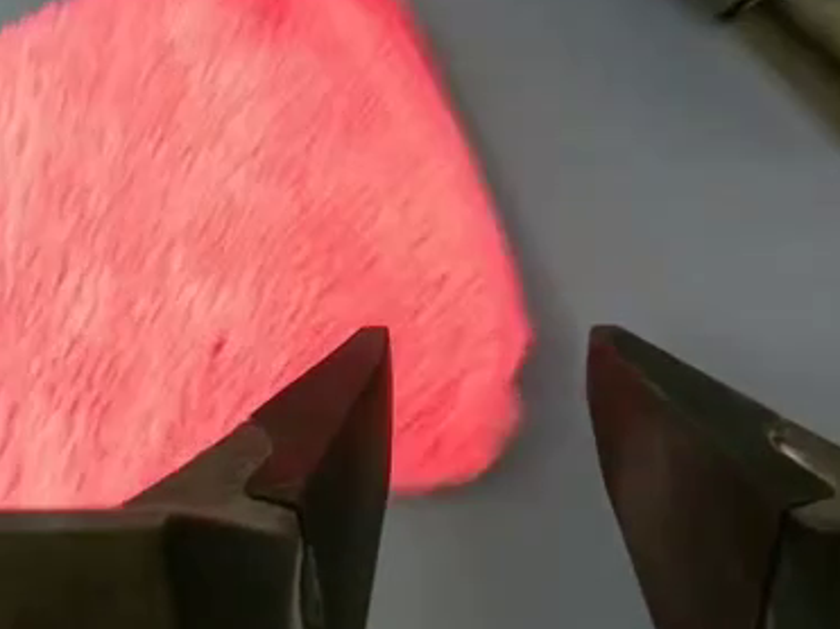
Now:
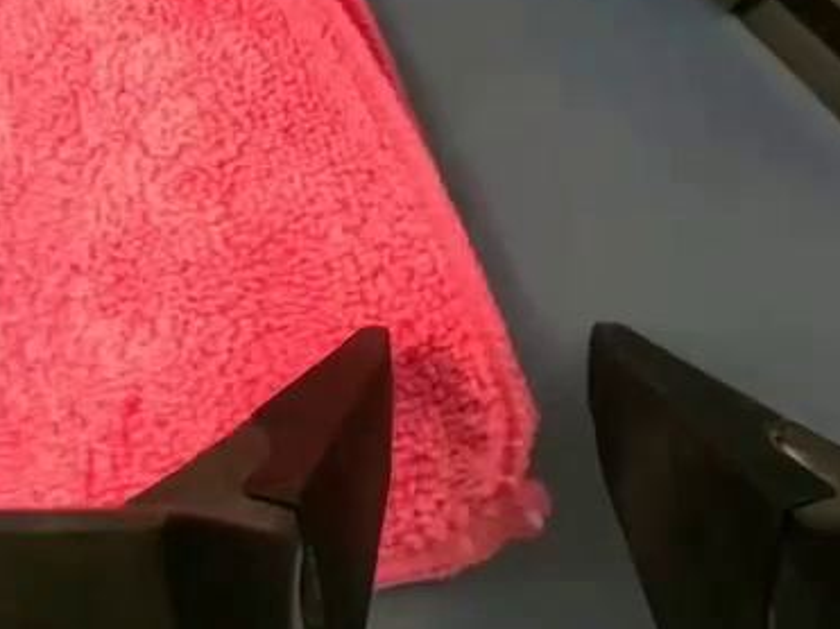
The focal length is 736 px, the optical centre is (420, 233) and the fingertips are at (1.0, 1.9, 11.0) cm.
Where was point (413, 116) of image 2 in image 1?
[452, 115]
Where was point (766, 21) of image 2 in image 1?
[748, 28]
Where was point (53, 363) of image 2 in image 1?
[155, 317]
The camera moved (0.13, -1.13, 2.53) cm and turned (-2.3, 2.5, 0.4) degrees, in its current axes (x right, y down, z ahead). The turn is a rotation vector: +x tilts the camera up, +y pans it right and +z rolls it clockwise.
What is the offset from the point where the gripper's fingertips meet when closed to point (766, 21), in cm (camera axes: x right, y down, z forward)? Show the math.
Match in image 1: (748, 28)
Lens distortion: small
Corrected for the turn = (748, 28) rotated by (2.3, -2.5, -0.4) degrees = (712, -2)
Shift in x = 712 − 766 = -54 px
Pixels from centre = 712 − 420 = 292 px
Depth = (focal length × move right − pixels from centre × move ahead) / shift = (736 × 0.13 − 292 × 2.53) / (-54) = (95.68 − 738.76) / (-54) = -643.08 / (-54) = 11.9 cm
Right of the camera = (x − centre x) × depth / focal length = (766 − 420) × 11.9 / 736 = 5.6 cm
Down from the camera = (y − centre y) × depth / focal length = (21 − 233) × 11.9 / 736 = -3.4 cm
Offset = (right, down, depth) − fingertips = (5.6, -3.4, 11.9) − (1.0, 1.9, 11.0) = (4.6, -5.3, 0.9) cm
If I closed now, would that point be between the fingertips? no
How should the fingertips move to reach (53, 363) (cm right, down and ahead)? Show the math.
Match in image 1: (155, 317)
Lens distortion: small
Corrected for the turn = (155, 317) rotated by (2.3, -2.5, -0.4) degrees = (120, 290)
Shift in y = 290 − 363 = -73 px
Pixels from centre = 290 − 233 = 57 px
Depth = (focal length × move down − pixels from centre × move ahead) / shift = (736 × (-1.13) − 57 × 2.53) / (-73) = (-831.68 − 144.21) / (-73) = -975.89 / (-73) = 13.4 cm
Right of the camera = (x − centre x) × depth / focal length = (53 − 420) × 13.4 / 736 = -6.7 cm
Down from the camera = (y − centre y) × depth / focal length = (363 − 233) × 13.4 / 736 = 2.4 cm
Offset = (right, down, depth) − fingertips = (-6.7, 2.4, 13.4) − (1.0, 1.9, 11.0) = (-7.7, 0.5, 2.4) cm
If I closed now, would that point be between the fingertips? no
